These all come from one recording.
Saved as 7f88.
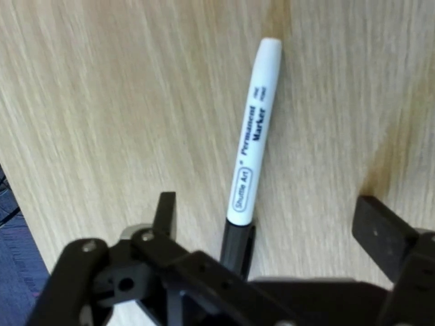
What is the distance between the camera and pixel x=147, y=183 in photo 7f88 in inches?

Maybe 7.2 in.

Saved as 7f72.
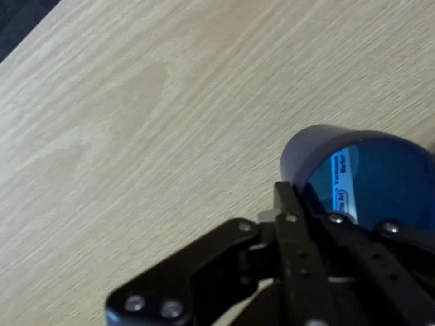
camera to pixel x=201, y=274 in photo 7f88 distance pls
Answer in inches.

Somewhere near 3.5 in.

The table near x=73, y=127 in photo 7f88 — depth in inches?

Roughly 6.9 in.

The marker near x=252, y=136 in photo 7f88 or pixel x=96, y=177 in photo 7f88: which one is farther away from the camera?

My answer is pixel x=96, y=177 in photo 7f88.

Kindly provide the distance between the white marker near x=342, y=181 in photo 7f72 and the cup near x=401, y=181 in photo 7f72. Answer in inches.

I get 1.2 in.

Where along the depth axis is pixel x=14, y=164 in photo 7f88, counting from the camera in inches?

Roughly 7.5 in.

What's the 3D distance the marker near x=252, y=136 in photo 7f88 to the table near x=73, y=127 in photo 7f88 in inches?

3.8 in or so.

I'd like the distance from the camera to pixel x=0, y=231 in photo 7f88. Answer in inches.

48.2 in.

